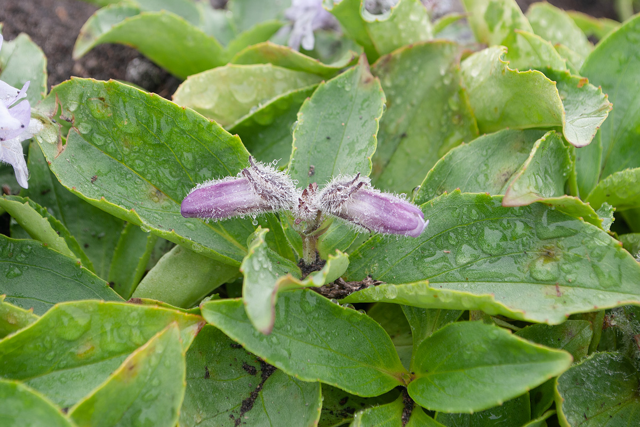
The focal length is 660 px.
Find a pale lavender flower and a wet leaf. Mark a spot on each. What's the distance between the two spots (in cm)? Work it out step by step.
Pale lavender flower: at (242, 194), depth ≈ 12.5 cm
Wet leaf: at (144, 161), depth ≈ 13.9 cm
Difference across the image ≈ 2.3 cm
Depth difference = 13.9 − 12.5 = 1.4 cm
Distance = √(difference across the image² + depth difference²) = √(2.3² + 1.4²) = 2.7 cm
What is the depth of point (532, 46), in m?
0.16
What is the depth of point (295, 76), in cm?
17.2
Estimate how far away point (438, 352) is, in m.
0.12
